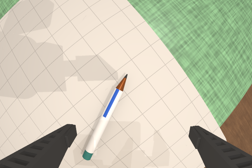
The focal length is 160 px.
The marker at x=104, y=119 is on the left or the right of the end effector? left
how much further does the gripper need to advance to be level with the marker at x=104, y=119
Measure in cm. 9.8
